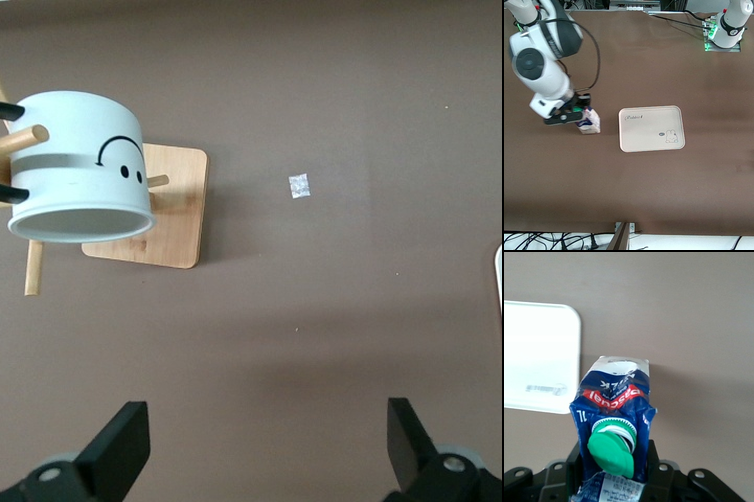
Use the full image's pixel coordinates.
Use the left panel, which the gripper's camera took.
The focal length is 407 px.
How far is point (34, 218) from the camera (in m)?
0.281
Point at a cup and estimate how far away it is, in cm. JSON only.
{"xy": [79, 168], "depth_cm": 26.2}
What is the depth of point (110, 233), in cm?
33.3
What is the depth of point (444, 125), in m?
0.528
